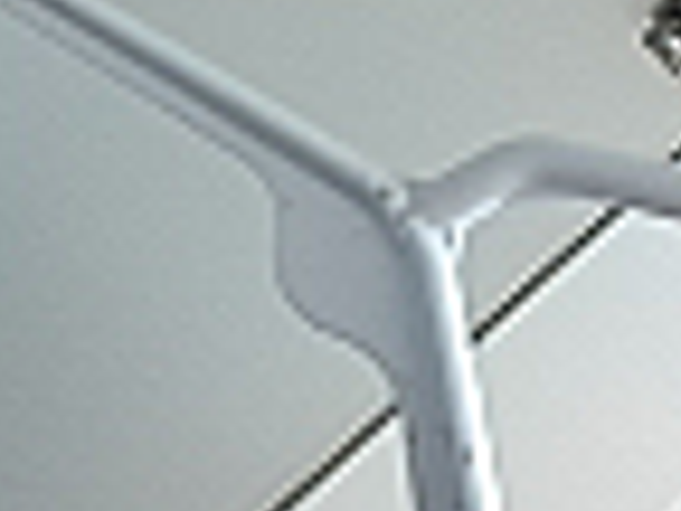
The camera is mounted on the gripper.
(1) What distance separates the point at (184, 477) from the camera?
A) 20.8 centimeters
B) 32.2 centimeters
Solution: B) 32.2 centimeters
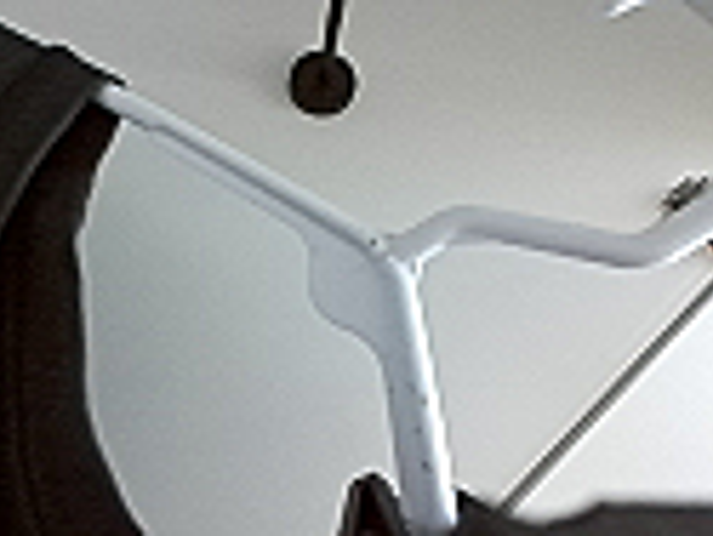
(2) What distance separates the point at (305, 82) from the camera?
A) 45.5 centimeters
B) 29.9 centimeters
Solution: B) 29.9 centimeters
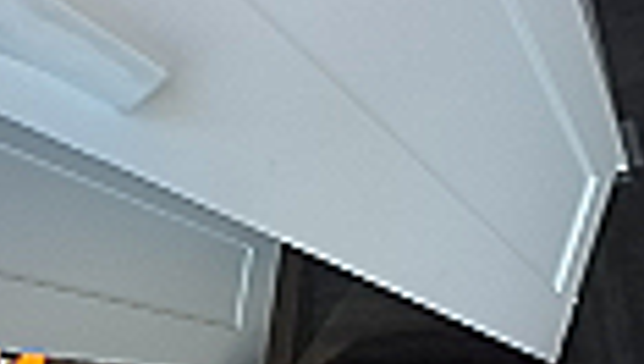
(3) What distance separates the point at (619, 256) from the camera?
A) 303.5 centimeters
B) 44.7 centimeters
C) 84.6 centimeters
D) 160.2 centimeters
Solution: C) 84.6 centimeters
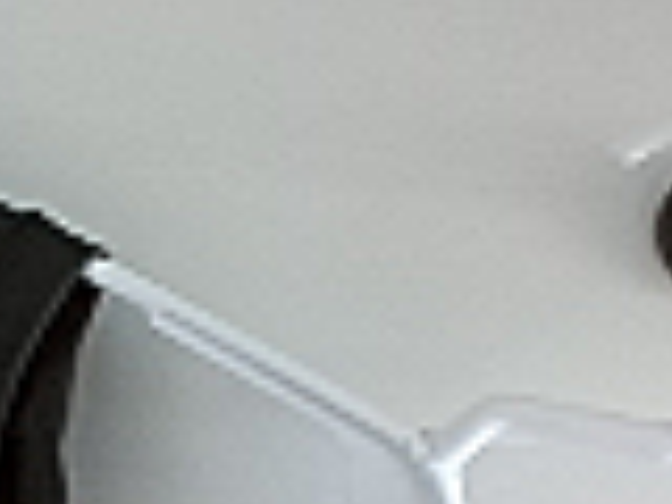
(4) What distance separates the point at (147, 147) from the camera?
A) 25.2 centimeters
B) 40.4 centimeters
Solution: A) 25.2 centimeters
